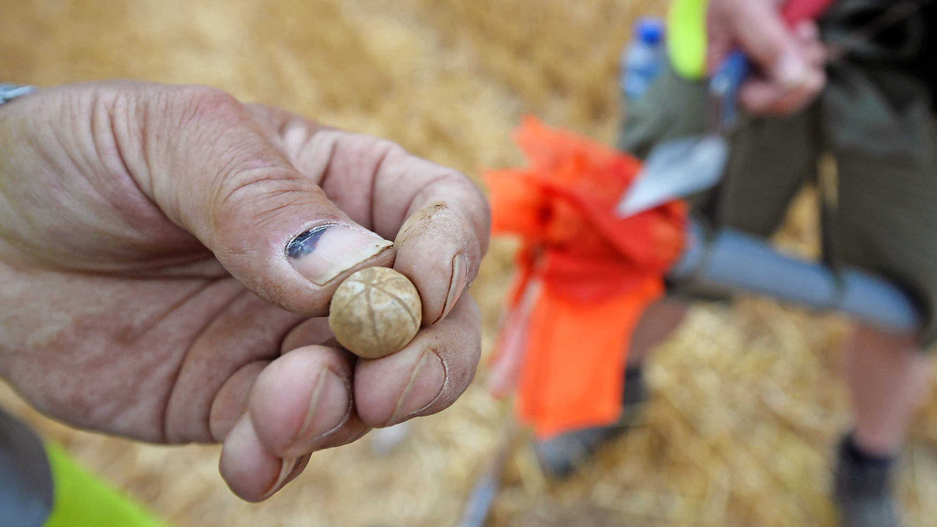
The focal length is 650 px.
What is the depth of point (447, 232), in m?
0.407
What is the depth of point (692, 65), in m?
0.753
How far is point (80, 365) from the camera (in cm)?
48.8
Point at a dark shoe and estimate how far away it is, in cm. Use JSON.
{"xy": [594, 438], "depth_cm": 99.3}
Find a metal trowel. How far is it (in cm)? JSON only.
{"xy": [690, 151], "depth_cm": 74.8}
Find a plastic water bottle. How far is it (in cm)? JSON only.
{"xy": [643, 57], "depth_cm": 89.0}
